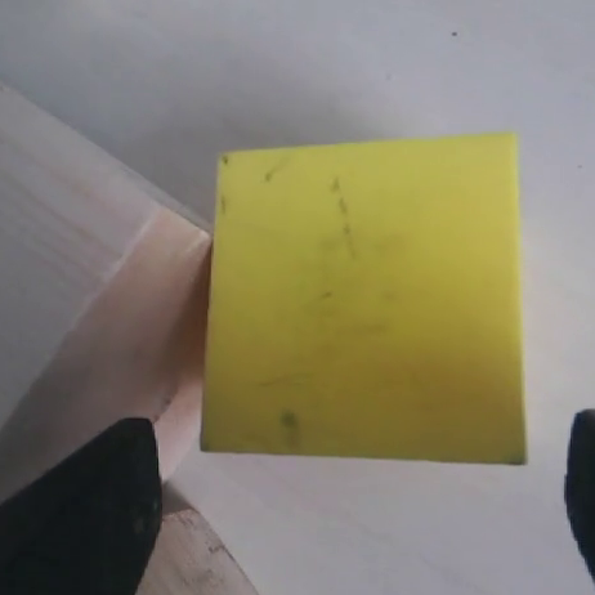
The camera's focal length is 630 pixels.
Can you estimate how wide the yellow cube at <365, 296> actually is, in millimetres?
Width-wise, the yellow cube at <365, 296> comes in at 59 mm.

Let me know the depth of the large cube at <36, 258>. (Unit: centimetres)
The z-distance from the camera to the large cube at <36, 258> is 11.4 cm.

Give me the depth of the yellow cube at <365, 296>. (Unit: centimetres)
The z-distance from the camera to the yellow cube at <365, 296> is 11.7 cm.

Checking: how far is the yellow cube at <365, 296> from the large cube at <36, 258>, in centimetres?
distance from the yellow cube at <365, 296> to the large cube at <36, 258> is roughly 5.9 cm

